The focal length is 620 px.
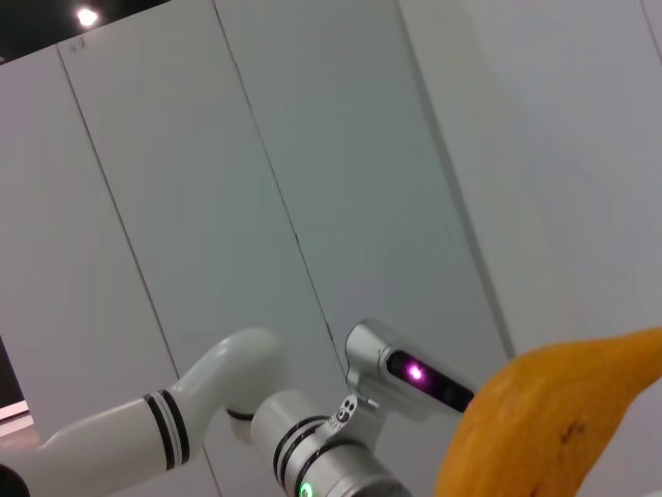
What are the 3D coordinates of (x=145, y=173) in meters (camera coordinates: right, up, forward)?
(-0.374, 0.149, 1.222)

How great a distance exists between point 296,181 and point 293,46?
0.257 meters

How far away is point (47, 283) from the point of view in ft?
4.012

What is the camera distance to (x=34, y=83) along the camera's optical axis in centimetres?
119.7

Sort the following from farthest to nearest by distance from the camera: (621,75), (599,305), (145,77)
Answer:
(145,77) → (599,305) → (621,75)

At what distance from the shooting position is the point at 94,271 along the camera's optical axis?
1229 millimetres

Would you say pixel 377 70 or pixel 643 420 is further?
pixel 377 70

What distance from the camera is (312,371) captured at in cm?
126.6

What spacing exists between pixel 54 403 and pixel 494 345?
875mm

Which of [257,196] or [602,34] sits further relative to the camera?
[257,196]

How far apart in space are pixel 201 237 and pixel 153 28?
1.324 feet

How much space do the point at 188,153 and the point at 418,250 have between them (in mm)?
488

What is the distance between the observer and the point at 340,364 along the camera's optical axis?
125.7 centimetres

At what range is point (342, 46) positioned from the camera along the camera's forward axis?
1.205m

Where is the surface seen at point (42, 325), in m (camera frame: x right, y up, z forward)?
(-0.572, -0.146, 1.226)

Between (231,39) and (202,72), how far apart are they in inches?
3.30

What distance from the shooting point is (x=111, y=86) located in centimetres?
120.3

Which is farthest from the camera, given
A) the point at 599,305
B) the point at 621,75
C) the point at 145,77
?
the point at 145,77

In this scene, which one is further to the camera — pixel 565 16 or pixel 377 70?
pixel 377 70

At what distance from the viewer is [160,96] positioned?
1209 millimetres

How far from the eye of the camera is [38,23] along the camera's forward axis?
127.26 inches

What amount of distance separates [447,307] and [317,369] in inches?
11.44

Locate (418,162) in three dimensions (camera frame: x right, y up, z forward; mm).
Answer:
(157, 173, 1227)
